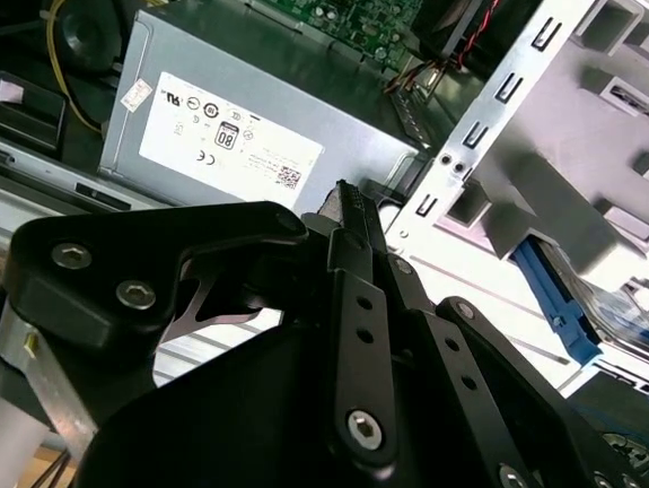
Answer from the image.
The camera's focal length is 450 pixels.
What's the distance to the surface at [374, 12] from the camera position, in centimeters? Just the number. 30.0
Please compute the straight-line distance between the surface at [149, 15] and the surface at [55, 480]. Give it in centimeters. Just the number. 48.6
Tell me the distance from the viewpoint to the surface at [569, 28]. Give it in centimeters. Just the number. 16.3
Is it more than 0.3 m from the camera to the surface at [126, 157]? no
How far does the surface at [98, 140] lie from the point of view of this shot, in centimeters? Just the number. 26.0
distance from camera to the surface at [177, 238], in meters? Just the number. 0.091
